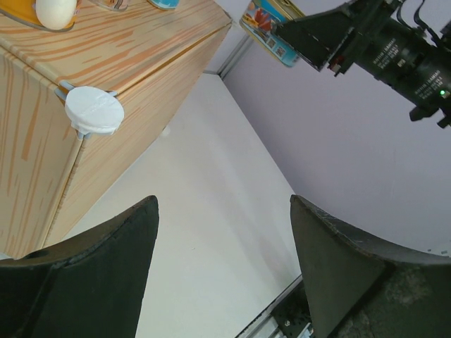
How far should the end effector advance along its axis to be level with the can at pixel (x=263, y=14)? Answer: 282 millimetres
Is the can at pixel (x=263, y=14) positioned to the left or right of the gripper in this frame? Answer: right
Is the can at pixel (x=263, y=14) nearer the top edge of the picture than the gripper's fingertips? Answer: yes
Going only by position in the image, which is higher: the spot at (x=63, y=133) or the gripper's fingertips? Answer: the spot at (x=63, y=133)
